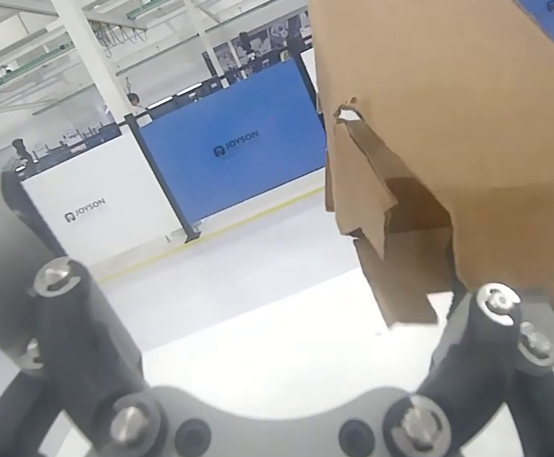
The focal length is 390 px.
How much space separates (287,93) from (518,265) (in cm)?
313.2

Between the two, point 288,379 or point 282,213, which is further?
point 282,213

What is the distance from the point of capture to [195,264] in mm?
3042

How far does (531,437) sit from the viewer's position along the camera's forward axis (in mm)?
80

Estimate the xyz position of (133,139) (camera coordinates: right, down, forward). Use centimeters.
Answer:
(-123.0, -75.8, 323.3)

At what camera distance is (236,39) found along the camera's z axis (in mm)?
5731

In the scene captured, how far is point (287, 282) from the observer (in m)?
2.252

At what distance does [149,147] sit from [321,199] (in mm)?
1523

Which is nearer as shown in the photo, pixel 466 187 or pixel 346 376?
pixel 466 187

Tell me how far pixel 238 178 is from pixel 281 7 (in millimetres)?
3939

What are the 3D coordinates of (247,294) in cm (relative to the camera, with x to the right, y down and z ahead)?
(-17.1, 37.8, 232.8)

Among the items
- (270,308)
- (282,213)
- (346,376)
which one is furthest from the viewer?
(282,213)

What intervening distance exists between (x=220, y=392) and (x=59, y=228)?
11.607 ft

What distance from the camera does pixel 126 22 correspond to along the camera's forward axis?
5517 millimetres

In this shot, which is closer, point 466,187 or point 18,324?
point 18,324

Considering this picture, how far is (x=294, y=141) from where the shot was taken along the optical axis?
10.562ft

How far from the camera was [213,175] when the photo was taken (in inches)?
132.22

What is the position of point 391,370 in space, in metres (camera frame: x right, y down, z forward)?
(0.143, 0.176, 0.505)

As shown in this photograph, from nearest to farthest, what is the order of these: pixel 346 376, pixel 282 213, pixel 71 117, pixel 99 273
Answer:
pixel 346 376
pixel 282 213
pixel 99 273
pixel 71 117

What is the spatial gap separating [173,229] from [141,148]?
0.806m

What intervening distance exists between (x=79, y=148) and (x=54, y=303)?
3.859m

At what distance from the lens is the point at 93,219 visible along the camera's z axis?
3.535 metres

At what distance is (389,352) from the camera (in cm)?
53.0
